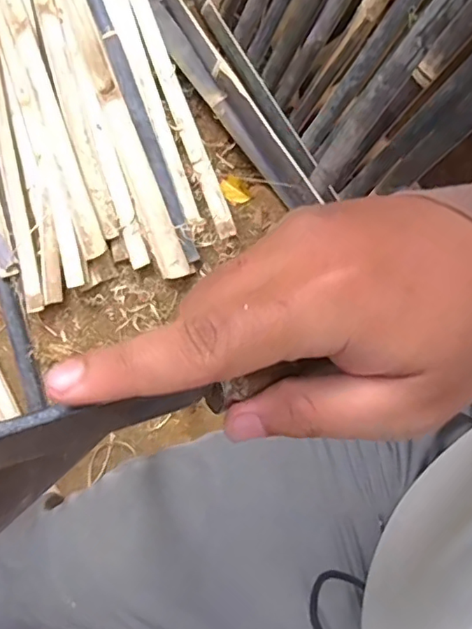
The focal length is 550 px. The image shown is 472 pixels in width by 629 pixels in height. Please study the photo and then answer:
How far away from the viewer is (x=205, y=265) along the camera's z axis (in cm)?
90.3

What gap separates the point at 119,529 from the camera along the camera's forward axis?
464 mm

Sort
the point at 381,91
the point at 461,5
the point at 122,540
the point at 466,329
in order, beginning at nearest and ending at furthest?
the point at 466,329
the point at 122,540
the point at 461,5
the point at 381,91

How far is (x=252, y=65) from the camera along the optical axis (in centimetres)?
95.0

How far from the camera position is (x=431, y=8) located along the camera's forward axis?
611 mm

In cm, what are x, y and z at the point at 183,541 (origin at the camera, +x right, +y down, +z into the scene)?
(-4.4, 18.8, 46.0)

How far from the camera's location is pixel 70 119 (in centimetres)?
95.5

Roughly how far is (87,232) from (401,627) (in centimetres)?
73.0

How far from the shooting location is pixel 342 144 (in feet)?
2.527

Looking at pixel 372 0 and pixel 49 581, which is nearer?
pixel 49 581

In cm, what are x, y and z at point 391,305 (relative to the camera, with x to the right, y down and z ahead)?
(4.8, -0.3, 17.5)

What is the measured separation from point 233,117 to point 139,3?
301mm

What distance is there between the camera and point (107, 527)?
46.5 centimetres

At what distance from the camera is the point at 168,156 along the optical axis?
936mm

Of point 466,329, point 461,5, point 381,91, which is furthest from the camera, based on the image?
point 381,91

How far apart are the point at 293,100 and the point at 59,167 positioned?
0.416 meters

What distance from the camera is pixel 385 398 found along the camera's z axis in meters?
0.185

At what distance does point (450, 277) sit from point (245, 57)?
87.9cm

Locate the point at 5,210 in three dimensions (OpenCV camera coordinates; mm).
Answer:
(-393, -178, 917)

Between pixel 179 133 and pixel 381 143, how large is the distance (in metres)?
0.338

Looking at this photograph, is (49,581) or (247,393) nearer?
(247,393)

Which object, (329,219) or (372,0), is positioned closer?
(329,219)

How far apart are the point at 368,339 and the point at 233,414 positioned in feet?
0.179
